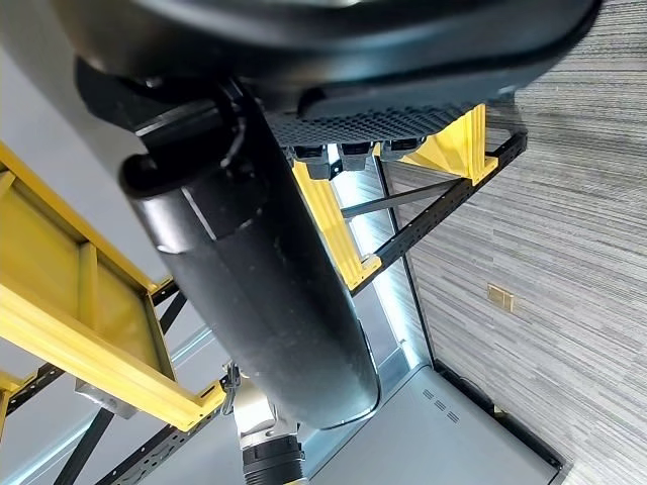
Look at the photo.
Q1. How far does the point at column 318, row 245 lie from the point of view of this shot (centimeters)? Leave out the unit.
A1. 7.5

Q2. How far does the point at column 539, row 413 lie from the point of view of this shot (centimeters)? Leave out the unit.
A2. 148.7

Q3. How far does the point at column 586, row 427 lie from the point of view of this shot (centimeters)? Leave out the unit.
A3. 125.6

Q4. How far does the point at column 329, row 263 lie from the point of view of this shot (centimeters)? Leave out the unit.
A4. 7.8

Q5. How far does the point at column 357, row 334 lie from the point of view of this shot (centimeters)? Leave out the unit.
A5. 9.0

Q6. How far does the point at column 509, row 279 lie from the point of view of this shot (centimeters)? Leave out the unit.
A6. 113.7

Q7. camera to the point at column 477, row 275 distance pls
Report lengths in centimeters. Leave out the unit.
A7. 126.6

